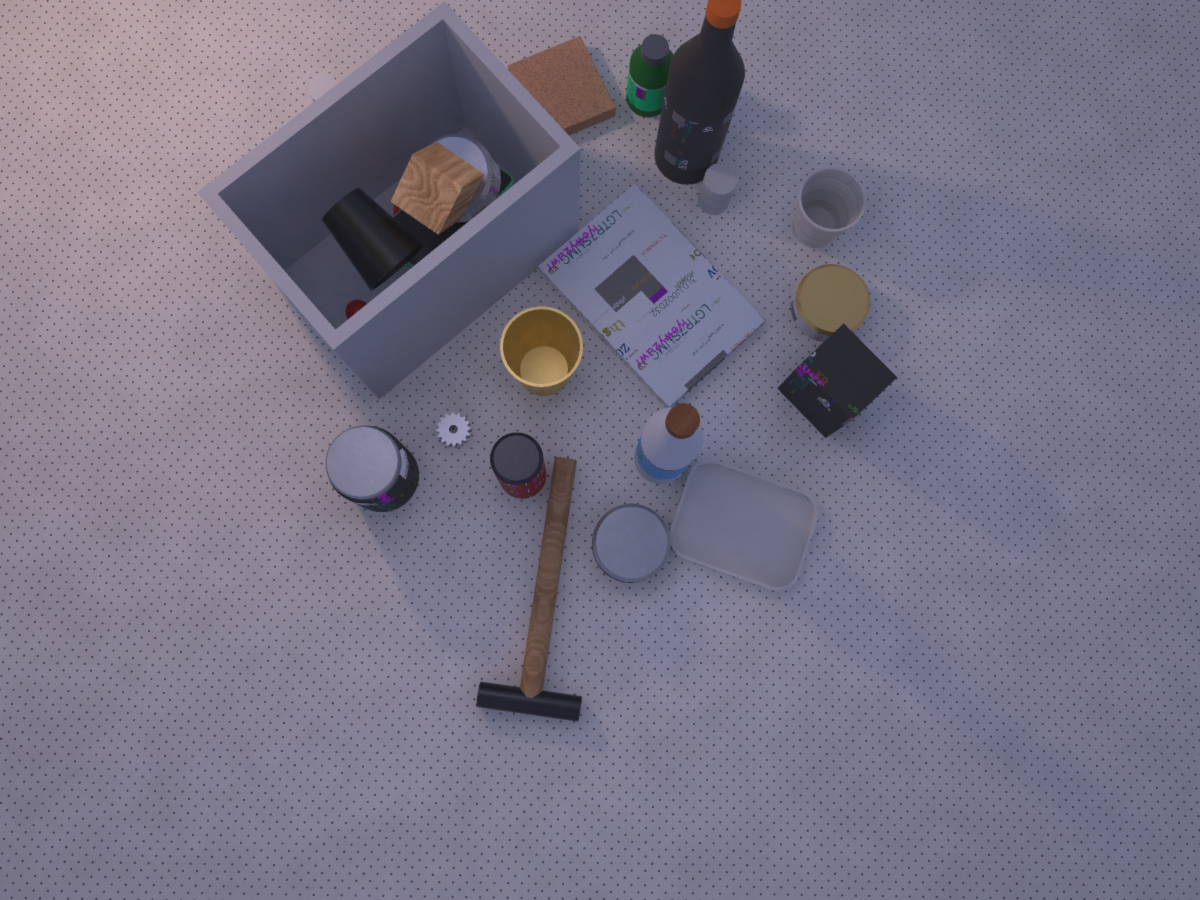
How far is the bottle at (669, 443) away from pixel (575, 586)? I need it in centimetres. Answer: around 24.0cm
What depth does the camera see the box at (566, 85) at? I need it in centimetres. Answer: around 116.8cm
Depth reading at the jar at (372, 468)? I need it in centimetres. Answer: around 99.5cm
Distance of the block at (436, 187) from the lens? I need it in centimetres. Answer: around 95.2cm
